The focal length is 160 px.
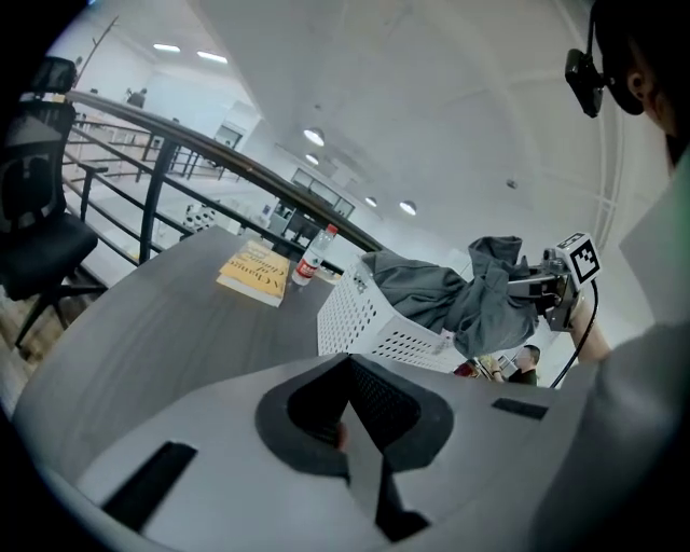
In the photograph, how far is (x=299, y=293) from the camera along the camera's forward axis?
0.50 metres

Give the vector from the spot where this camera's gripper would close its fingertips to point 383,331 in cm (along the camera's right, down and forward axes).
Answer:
(4.3, 2.6, 10.5)

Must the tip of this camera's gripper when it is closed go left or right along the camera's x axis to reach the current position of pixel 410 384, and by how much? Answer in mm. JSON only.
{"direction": "right", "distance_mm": 23}

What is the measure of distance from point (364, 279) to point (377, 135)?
459.2cm

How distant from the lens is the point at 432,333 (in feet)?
0.77

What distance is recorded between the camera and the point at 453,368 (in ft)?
1.13

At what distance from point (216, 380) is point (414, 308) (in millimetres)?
329

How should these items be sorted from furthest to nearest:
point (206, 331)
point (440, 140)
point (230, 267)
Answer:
point (440, 140) → point (230, 267) → point (206, 331)

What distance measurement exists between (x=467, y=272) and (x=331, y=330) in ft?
17.33

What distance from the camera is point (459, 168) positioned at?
2.62m

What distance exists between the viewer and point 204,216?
342.0 centimetres

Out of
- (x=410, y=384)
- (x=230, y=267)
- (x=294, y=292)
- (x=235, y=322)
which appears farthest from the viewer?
(x=294, y=292)

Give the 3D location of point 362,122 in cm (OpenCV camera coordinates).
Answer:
(39.7, -363.3, 305.0)

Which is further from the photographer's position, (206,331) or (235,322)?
(235,322)

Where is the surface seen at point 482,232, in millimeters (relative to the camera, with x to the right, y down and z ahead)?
(3262, -1000, 3174)

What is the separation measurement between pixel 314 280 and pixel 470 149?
3.64 meters

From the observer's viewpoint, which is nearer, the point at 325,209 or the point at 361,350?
the point at 361,350

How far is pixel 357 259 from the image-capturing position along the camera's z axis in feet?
1.17

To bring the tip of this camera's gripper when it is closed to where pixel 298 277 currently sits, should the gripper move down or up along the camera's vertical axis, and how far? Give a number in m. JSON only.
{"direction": "up", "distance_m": 0.041}

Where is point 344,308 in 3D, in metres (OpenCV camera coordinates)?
(-0.004, 0.072, 0.330)

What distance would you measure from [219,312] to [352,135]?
16.951 ft

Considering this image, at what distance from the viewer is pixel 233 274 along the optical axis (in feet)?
1.12

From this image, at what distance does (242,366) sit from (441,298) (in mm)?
361

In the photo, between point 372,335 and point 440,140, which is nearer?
point 372,335

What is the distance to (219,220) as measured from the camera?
3.72m

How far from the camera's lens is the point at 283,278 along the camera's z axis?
45.9cm

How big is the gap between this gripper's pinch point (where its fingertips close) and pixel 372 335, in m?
0.12
